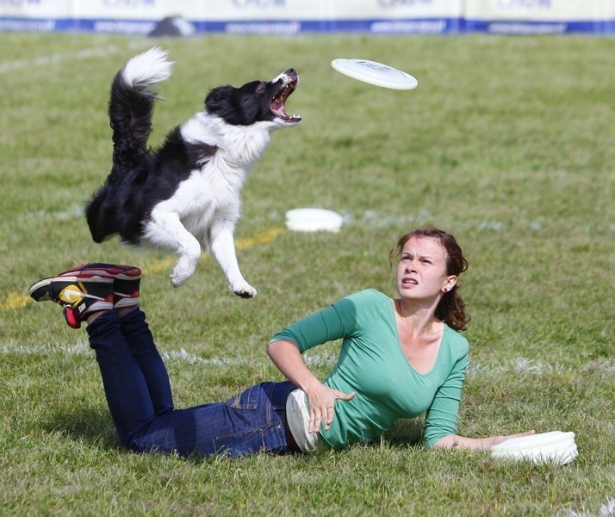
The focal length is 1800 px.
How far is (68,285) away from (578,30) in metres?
25.2

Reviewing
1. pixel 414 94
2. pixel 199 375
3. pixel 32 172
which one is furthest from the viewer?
pixel 414 94

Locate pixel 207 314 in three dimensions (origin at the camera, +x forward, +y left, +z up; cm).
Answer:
(1263, 71, -39)

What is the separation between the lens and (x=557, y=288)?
13945 millimetres

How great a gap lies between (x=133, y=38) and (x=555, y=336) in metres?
23.6

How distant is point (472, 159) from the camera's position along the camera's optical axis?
75.5 feet

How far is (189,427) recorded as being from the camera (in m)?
8.14

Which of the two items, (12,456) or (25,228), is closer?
(12,456)

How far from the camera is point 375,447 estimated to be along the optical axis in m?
8.19

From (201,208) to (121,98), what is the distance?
934 millimetres

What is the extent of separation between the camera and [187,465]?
7.77 m

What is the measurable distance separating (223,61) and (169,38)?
392cm

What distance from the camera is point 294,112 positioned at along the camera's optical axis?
1001 inches

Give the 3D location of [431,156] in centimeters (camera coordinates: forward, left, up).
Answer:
(2328, -160, 132)

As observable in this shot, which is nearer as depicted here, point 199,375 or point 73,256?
point 199,375

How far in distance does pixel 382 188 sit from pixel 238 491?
13.7 metres

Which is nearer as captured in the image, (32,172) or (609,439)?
(609,439)

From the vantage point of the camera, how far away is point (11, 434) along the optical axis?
8.39 metres

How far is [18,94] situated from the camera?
27953 millimetres

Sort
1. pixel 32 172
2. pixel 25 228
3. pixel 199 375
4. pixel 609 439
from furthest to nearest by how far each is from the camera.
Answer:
1. pixel 32 172
2. pixel 25 228
3. pixel 199 375
4. pixel 609 439

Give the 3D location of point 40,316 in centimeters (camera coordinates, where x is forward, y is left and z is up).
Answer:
(1234, 184, -40)

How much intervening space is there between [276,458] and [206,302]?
5.34 metres

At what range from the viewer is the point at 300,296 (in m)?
13.5
